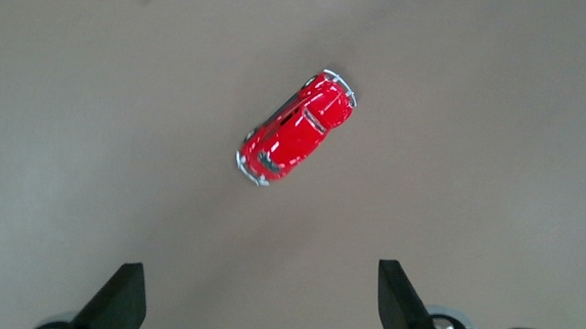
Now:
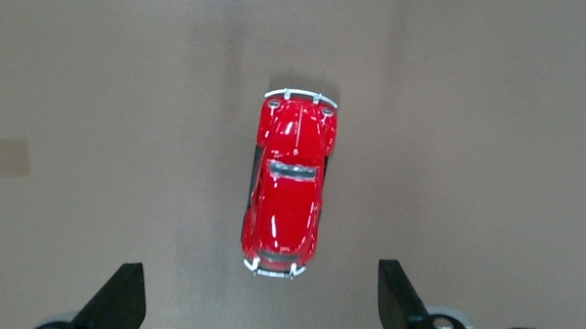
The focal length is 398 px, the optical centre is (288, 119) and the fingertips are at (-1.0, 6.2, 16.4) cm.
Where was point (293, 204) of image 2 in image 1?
[297, 141]
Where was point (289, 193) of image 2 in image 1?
[300, 133]
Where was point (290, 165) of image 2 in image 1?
[313, 117]
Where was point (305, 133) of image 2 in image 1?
[333, 106]
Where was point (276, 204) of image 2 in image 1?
[286, 134]
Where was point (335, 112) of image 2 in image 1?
[353, 108]
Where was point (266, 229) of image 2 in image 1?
[268, 145]
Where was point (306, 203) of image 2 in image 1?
[304, 146]
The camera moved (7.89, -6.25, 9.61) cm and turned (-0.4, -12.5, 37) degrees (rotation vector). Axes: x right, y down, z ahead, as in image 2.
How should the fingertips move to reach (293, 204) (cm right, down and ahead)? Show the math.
In image 1: (297, 141)
Lens distortion: small
Without the rotation = (297, 141) rotated by (0.4, 12.5, -37) degrees = (391, 101)
Shift in y = 101 - 204 = -103 px
Pixels from centre = 101 - 119 = -18 px
Depth = (focal length * move down - pixels from centre * move ahead) / shift = (398 * (-6.25) - (-18) * 9.61) / (-103) = (-2487.5 - (-172.98)) / (-103) = -2314.52 / (-103) = 22.5 cm
Right of the camera = (x - centre x) * depth / focal length = (293 - 288) * 22.5 / 398 = 0.3 cm
Down from the camera = (y - centre y) * depth / focal length = (204 - 119) * 22.5 / 398 = 4.8 cm
From the fingertips = (right, down, depth) - fingertips = (0.3, 4.8, 22.5) - (-1.0, 6.2, 16.4) = (1.3, -1.4, 6.1) cm
Between the fingers? no
